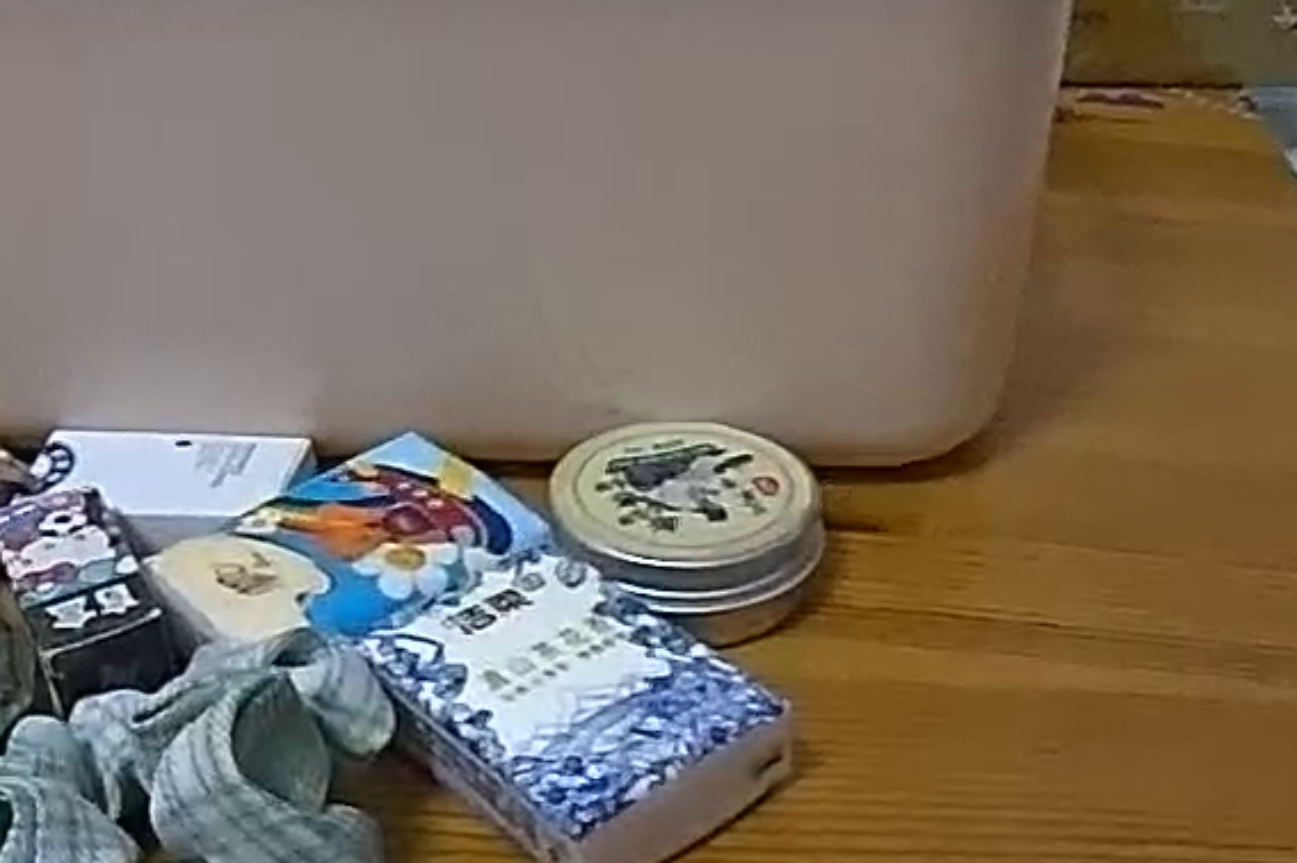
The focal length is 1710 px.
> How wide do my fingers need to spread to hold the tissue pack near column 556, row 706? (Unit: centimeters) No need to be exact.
6 cm
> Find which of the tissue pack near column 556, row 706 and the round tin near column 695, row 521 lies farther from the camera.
the round tin
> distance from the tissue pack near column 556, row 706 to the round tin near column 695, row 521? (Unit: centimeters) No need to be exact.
6 cm
